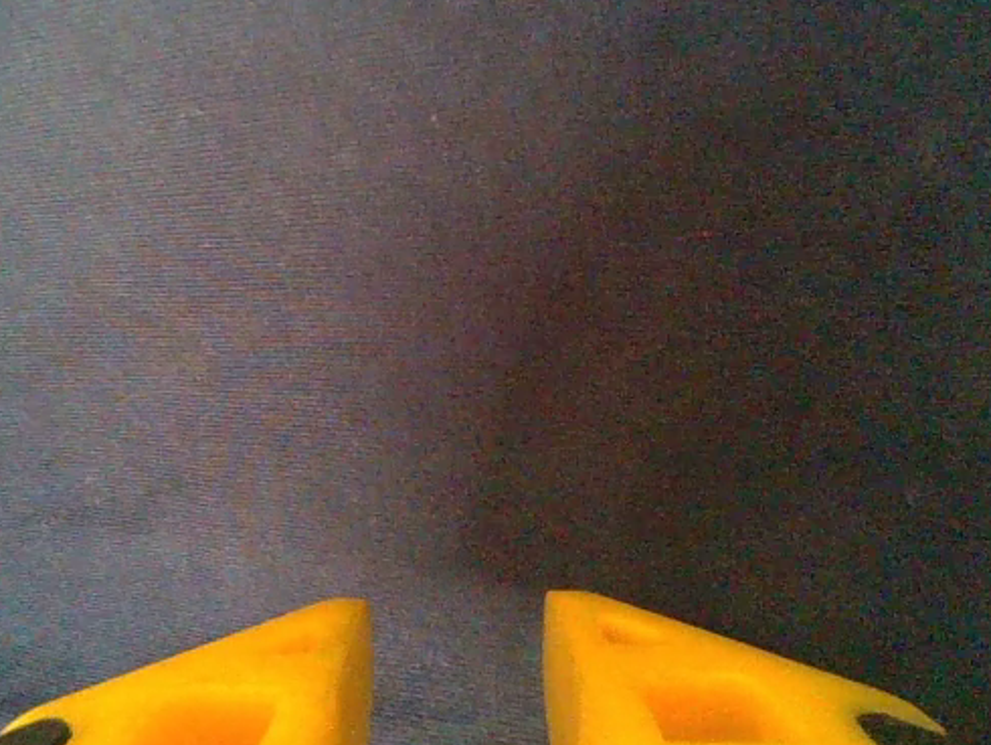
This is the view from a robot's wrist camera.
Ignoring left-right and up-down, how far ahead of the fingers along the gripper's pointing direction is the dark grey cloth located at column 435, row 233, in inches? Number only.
1.3
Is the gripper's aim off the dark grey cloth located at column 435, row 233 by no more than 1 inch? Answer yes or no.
no
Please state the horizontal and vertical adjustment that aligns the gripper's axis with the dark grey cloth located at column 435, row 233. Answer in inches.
left 0.1, then up 1.5
